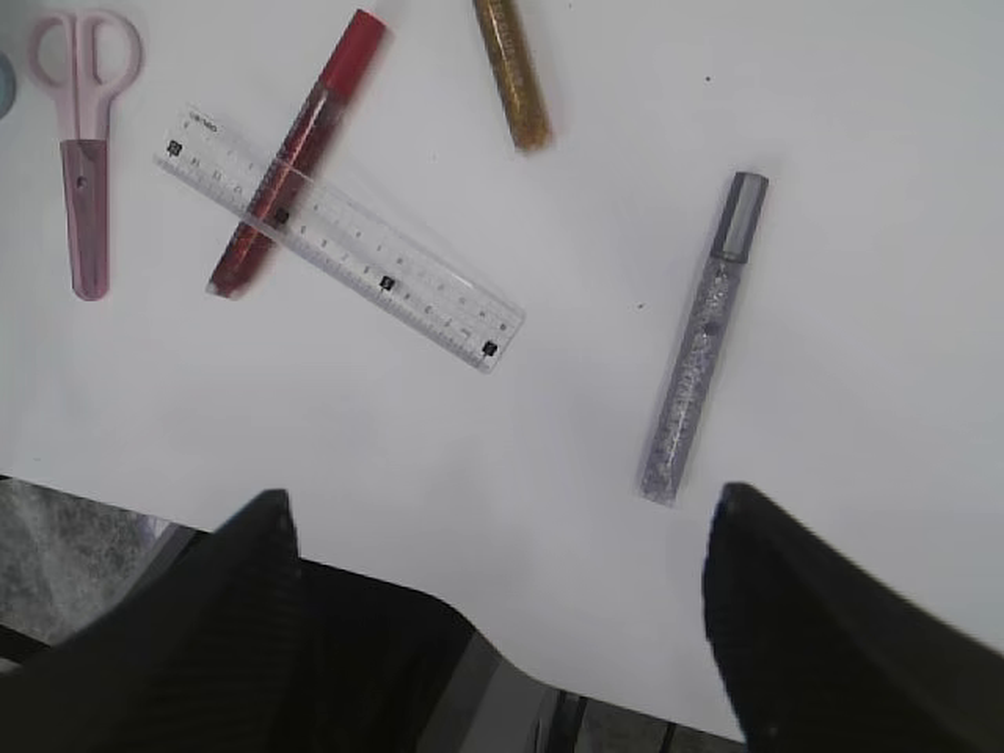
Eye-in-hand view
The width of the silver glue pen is 0.6 inches.
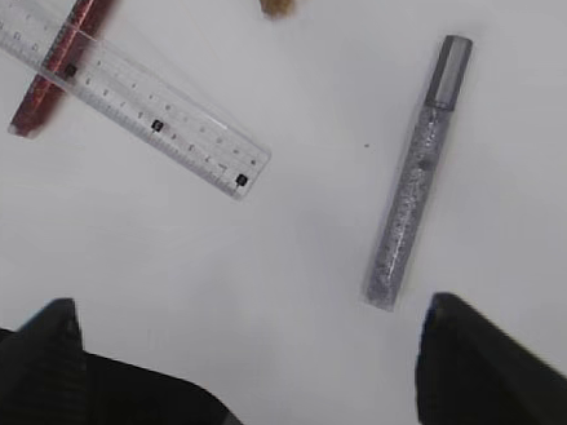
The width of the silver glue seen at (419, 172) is 0.6 inches.
